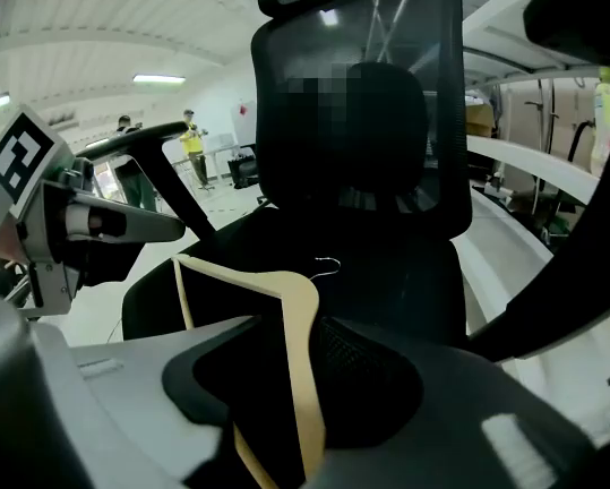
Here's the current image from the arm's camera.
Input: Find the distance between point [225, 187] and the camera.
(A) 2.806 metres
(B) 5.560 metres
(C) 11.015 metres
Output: (A)
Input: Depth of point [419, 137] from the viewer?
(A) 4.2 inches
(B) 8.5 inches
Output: (B)
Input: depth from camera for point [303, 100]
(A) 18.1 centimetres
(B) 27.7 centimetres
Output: (B)
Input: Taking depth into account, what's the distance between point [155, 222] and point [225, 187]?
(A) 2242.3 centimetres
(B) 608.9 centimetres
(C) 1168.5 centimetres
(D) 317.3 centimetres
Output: (D)
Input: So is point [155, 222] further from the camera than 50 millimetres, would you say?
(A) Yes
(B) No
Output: (A)
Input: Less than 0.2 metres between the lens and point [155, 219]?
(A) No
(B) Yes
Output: (B)
